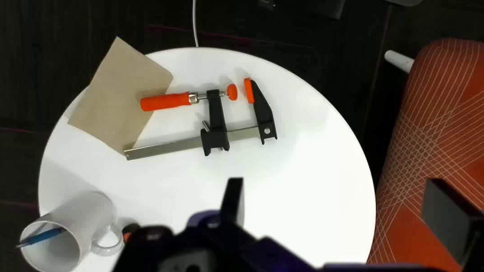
How wide do my fingers need to spread to hold the white cup at column 90, row 215? Answer in centimetres. Return JSON.

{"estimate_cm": 8.5}

Looking at this photo, what's the depth of the round white table at column 294, row 178? Answer in centimetres. Return JSON.

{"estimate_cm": 57.6}

what depth is the white cup at column 90, row 215 at
Answer in centimetres. Return JSON.

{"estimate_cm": 53.1}

